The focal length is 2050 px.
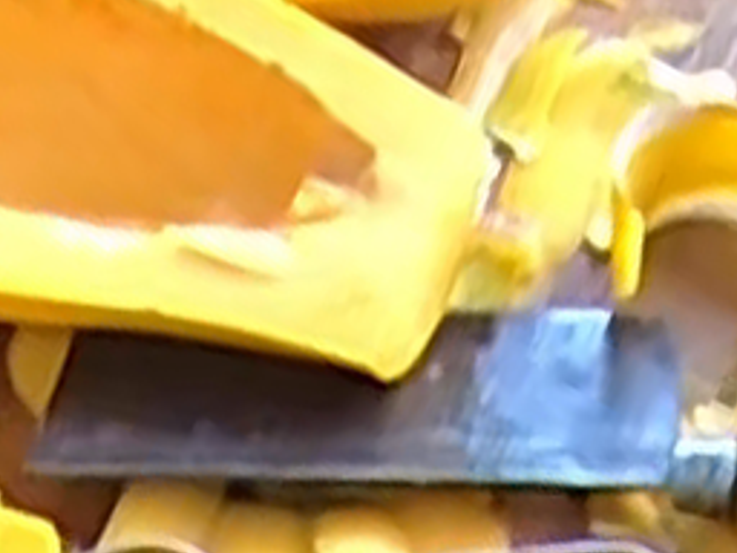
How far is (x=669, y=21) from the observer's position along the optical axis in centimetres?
67.6

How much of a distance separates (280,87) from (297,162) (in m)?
0.022

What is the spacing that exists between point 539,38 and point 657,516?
210 mm

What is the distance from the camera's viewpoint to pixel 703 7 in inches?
26.80

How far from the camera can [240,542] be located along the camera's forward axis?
0.530m

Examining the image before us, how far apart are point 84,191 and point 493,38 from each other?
0.150m

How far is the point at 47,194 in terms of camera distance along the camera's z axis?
619 millimetres

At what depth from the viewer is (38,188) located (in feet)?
2.033

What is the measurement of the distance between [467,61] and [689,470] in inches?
8.00

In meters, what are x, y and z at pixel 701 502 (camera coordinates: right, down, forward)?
(0.085, 0.058, 0.520)

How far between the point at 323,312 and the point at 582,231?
0.101 metres

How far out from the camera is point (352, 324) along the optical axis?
55.3 cm

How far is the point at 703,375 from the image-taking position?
573mm

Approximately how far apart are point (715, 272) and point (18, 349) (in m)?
0.202

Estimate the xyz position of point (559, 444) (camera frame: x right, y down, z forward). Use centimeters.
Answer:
(5.1, 4.4, 54.1)

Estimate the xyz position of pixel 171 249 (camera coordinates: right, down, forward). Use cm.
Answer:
(-5.3, -0.8, 55.6)

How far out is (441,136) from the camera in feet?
1.874

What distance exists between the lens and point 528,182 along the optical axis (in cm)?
62.3
